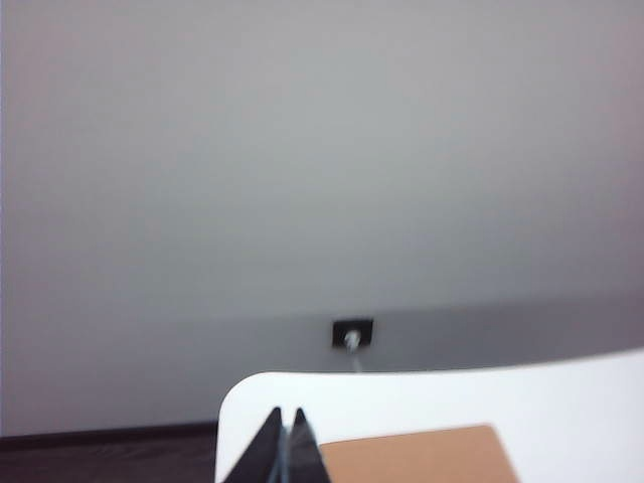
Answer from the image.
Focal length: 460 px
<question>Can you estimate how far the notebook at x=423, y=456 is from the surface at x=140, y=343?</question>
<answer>28.0 inches</answer>
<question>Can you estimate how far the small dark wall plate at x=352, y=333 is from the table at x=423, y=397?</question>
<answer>19.7 inches</answer>
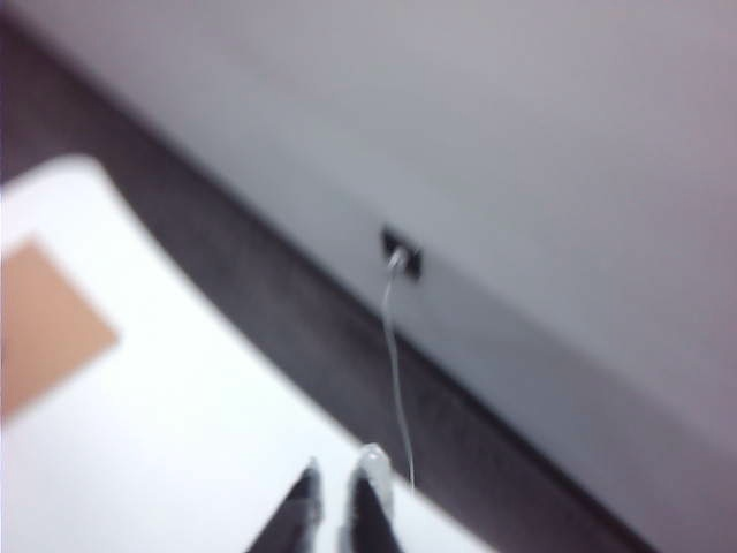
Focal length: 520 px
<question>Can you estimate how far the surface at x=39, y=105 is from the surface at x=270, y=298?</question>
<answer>51.0 inches</answer>
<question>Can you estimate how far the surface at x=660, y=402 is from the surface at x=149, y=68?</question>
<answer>51.4 inches</answer>
